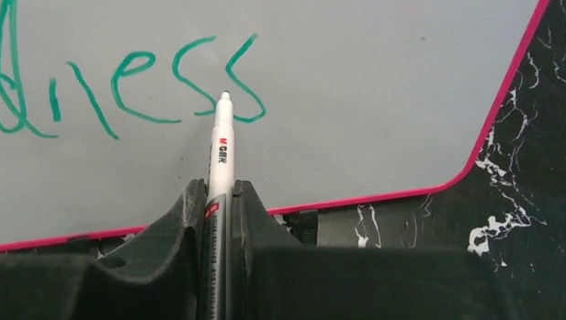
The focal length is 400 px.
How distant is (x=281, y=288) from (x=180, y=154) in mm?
206

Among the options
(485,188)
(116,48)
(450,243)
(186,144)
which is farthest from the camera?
(485,188)

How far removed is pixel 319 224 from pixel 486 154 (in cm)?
15.9

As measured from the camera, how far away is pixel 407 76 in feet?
0.767

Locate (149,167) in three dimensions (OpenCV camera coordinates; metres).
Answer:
(-0.079, 0.004, 0.230)

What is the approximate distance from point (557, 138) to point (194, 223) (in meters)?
0.376

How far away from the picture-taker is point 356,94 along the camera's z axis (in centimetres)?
23.4

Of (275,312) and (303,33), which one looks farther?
(303,33)

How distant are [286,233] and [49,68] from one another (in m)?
0.153

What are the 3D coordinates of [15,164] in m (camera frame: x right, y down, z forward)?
(-0.148, 0.003, 0.206)

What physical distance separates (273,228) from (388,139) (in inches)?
7.22

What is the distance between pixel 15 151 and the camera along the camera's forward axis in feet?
0.659

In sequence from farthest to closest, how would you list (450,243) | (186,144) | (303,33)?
(450,243) > (186,144) > (303,33)

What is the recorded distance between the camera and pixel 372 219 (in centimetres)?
31.4

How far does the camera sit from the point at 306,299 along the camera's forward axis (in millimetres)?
33

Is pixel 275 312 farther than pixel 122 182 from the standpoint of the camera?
No

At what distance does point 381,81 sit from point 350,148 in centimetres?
4.8

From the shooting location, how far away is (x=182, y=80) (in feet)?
0.656

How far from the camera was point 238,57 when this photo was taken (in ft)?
0.656

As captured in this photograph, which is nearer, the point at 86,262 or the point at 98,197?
the point at 86,262

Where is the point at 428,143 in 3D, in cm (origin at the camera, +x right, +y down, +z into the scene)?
(9.5, -1.1, 27.3)

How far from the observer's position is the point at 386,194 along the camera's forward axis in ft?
0.979

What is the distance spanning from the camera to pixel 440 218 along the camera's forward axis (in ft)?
1.065
